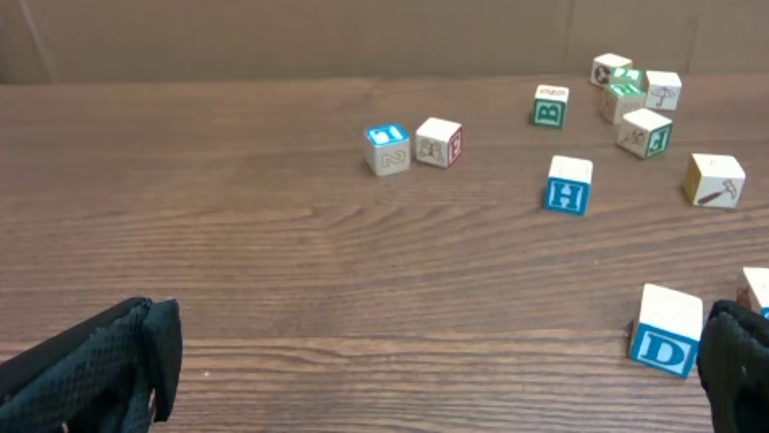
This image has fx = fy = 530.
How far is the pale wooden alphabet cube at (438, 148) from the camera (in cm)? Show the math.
Physical span ≈ 4.1 cm
Edge pixels: (438, 118), (438, 165)
Apparent span = 165 - 118 = 47 px
Depth = focal length * physical span / apparent span = 530 * 4.1 / 47 = 46.2 cm
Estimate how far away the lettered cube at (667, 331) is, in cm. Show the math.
Physical span ≈ 4.2 cm
Edge pixels: (657, 369), (678, 291)
Apparent span = sqrt((678 - 657)^2 + (369 - 291)^2) = 81 px
Depth = focal length * physical span / apparent span = 530 * 4.2 / 81 = 27.5 cm
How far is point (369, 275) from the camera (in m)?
0.337
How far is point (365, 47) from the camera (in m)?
0.621
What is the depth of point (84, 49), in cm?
63.9
